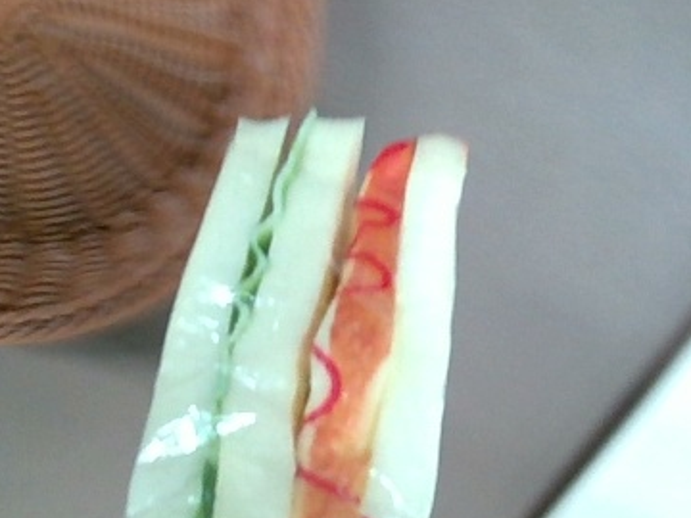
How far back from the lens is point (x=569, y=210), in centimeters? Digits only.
36.6
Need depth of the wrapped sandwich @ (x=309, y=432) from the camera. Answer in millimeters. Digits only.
112
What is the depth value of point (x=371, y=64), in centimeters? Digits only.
35.6
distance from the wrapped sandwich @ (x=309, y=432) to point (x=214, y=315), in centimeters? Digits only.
2.6
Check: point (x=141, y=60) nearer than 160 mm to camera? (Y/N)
N
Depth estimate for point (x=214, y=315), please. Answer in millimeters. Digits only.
124
